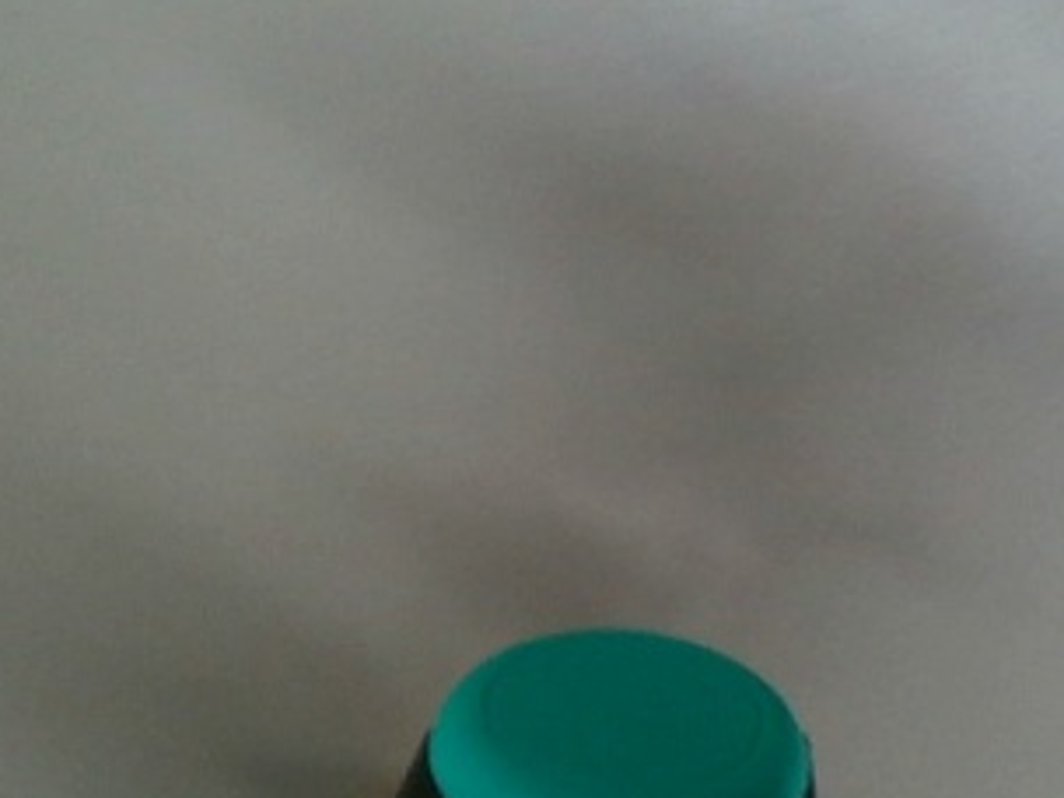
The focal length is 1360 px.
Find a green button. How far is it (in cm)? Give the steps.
Position in the image: (614, 754)
Edge pixels: (428, 754), (806, 754)
Size in pixels = 806 - 428 = 378 px
True size: about 4.1 cm
Distance from the camera = focal length * true size / size in pixels = 1360 * 4.1 / 378 = 14.8 cm
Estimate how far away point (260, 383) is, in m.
0.30
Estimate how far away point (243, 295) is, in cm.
29.3
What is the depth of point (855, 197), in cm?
28.4
